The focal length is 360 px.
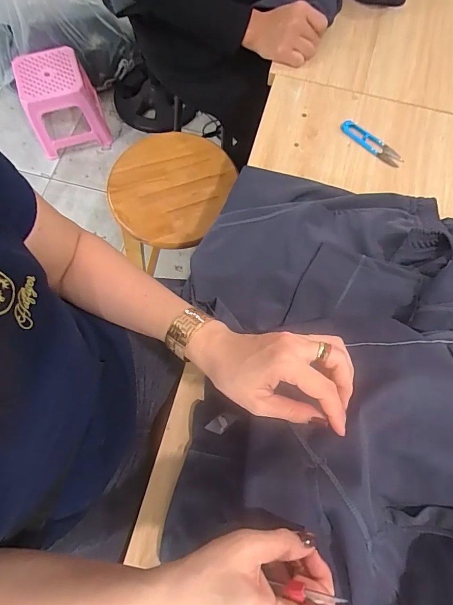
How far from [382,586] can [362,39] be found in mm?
843

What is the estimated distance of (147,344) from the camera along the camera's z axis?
48.9 centimetres

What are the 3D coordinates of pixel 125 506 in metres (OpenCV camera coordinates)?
(-0.129, 0.261, 0.461)

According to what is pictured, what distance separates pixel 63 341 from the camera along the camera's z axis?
283mm

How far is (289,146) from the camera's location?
0.62m

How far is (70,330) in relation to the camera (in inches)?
11.54

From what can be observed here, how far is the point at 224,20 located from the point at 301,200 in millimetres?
402

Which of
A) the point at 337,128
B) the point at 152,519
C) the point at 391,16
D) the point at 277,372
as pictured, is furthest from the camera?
the point at 391,16

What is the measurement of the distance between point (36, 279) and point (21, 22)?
58.32 inches

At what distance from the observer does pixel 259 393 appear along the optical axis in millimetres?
302

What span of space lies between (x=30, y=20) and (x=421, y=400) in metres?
1.62

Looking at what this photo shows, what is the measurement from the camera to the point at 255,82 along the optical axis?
77.4 centimetres

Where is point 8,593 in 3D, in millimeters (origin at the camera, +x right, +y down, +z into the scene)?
(-171, 229, 282)

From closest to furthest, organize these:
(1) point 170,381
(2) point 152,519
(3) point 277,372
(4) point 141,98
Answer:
(3) point 277,372
(2) point 152,519
(1) point 170,381
(4) point 141,98

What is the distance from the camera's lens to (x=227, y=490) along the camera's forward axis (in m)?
0.38

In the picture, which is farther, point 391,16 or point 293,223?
point 391,16

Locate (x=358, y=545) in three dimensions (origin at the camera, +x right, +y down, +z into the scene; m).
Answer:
(0.103, 0.189, 0.276)

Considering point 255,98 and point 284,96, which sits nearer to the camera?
point 284,96

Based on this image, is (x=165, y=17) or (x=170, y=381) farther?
(x=165, y=17)

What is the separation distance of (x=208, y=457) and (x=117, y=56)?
1650mm

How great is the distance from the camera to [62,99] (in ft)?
4.27

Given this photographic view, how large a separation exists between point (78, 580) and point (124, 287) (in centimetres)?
24.8

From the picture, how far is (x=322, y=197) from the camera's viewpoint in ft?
1.87
